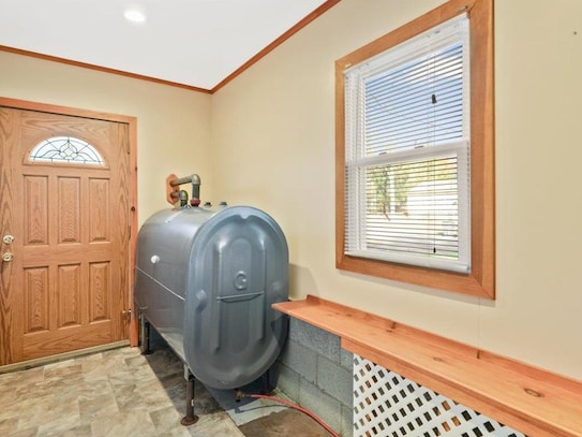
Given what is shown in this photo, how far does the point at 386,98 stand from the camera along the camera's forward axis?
187 centimetres

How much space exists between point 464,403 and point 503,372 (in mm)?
232

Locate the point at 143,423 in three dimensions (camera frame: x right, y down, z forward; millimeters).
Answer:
(-905, 1256, 2211)

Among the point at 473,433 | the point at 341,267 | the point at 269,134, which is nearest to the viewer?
the point at 473,433

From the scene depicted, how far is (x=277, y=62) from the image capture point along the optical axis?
110 inches

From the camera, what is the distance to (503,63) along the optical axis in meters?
1.37

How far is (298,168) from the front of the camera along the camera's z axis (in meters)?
2.53

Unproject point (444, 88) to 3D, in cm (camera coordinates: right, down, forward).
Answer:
(69, -58, 159)

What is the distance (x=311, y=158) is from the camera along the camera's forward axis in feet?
7.88

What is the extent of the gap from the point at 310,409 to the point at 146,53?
299 cm

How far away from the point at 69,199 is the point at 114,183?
392 mm

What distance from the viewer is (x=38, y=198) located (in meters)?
3.12

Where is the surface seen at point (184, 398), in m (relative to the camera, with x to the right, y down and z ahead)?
(-0.73, 1.25, 2.48)

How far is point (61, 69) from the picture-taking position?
10.5ft

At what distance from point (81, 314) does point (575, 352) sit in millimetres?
3596

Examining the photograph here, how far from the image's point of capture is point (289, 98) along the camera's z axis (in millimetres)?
2626

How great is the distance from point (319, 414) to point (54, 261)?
8.53 feet

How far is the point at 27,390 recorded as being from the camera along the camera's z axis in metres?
2.65

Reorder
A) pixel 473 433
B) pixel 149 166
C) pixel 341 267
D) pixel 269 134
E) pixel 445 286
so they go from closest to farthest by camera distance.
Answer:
pixel 473 433 → pixel 445 286 → pixel 341 267 → pixel 269 134 → pixel 149 166

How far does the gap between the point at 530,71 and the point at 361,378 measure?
1.50 metres

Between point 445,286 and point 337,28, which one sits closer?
point 445,286

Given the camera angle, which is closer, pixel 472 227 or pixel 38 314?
pixel 472 227

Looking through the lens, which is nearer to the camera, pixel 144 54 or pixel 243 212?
pixel 243 212
